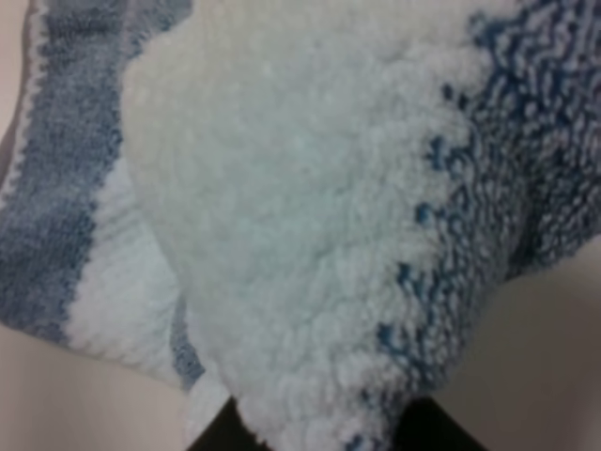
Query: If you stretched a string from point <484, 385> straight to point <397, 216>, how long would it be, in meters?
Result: ~0.175 m
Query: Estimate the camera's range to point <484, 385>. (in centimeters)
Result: ~23.6 cm
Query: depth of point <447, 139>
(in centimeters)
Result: ~8.8 cm
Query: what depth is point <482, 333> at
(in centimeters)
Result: ~23.9 cm
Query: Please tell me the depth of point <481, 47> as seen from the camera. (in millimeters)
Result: ~88 mm
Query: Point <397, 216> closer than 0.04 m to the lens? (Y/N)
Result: N
